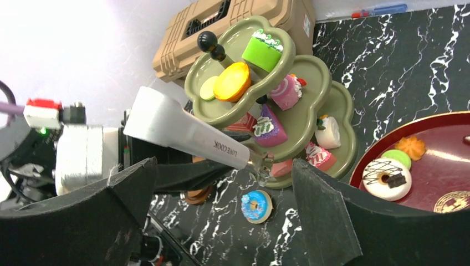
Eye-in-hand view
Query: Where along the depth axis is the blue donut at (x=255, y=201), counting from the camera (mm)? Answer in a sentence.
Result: From the viewpoint of this photo, the blue donut at (x=255, y=201) is 514 mm away.
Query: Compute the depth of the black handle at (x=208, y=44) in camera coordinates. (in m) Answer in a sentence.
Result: From the viewpoint of this photo, the black handle at (x=208, y=44) is 0.332 m away.
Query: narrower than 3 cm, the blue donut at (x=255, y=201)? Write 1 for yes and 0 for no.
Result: 0
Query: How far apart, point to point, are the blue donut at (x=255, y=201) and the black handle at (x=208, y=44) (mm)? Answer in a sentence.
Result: Taking depth into account, the blue donut at (x=255, y=201) and the black handle at (x=208, y=44) are 333 mm apart.
